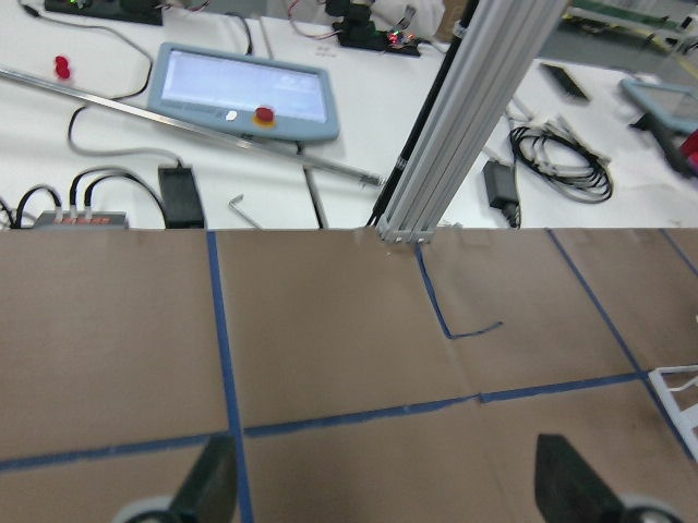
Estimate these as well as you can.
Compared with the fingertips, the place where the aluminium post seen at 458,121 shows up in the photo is higher.
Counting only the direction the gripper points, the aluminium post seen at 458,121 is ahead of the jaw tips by 13.8 in.
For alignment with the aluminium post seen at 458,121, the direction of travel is right.
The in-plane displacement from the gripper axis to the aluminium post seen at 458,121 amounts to 3.5 in to the right and 6.2 in up.
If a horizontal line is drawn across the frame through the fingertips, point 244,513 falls below it.
